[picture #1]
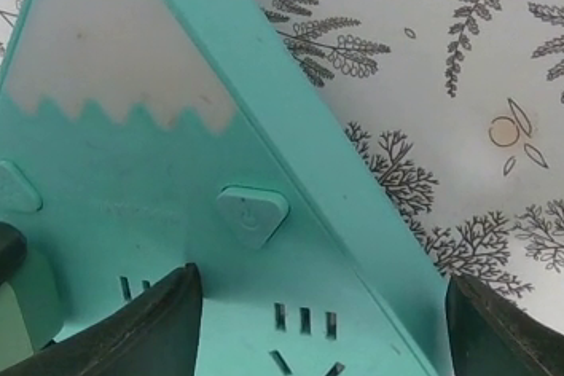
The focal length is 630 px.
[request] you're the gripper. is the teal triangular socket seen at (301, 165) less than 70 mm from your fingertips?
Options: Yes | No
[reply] Yes
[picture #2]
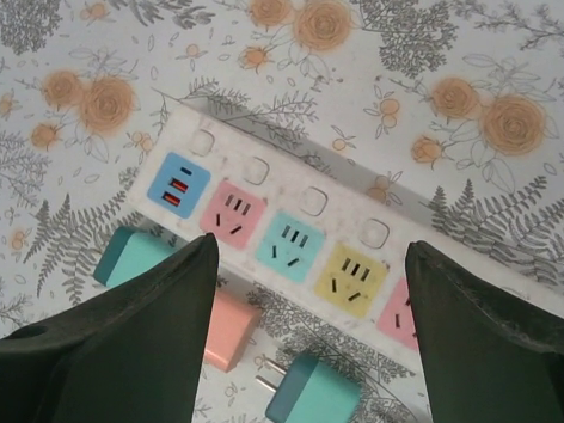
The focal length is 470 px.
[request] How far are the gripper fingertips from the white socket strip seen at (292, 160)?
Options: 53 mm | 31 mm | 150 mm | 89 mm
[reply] 150 mm
